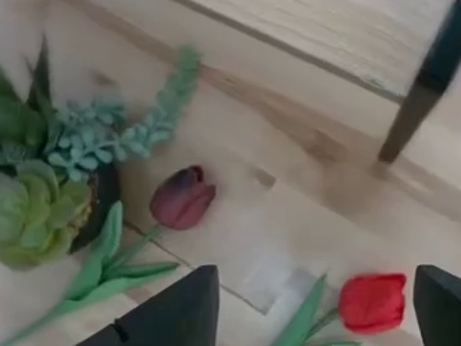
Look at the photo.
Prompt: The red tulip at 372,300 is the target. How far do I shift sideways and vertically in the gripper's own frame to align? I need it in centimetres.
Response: Right by 4.8 centimetres; down by 10.5 centimetres.

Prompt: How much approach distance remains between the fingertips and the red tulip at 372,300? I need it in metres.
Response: 0.167 metres.

